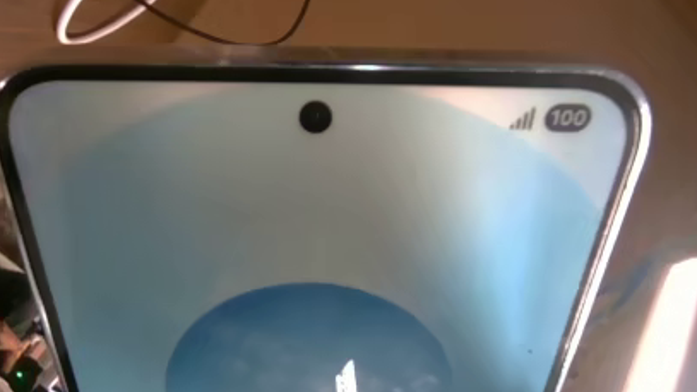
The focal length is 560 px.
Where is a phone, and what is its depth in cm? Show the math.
Pixel: (317, 231)
Endpoints: (47, 320), (583, 320)
Span in pixels = 583 - 47 = 536 px
Real span: about 7.3 cm
Distance from the camera = focal length * real span / span in pixels = 560 * 7.3 / 536 = 7.6 cm
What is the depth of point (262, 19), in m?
0.83
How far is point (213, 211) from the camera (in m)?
0.07
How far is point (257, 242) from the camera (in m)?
0.07
